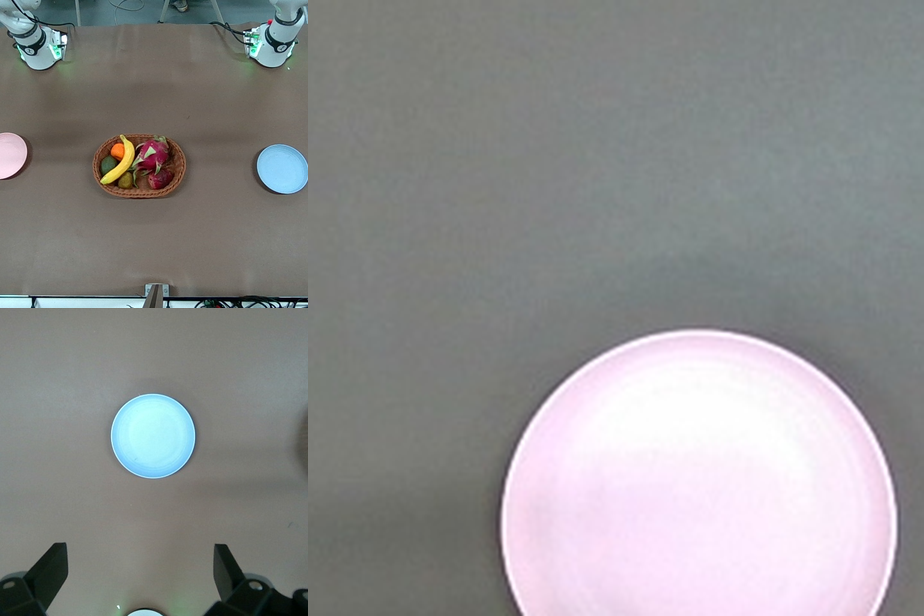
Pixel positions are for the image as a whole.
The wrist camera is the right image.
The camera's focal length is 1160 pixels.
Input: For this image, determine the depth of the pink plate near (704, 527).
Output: Looks like 59cm.
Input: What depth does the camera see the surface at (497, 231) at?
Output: I'd say 60cm.
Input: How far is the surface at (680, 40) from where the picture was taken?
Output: I'd estimate 60cm.
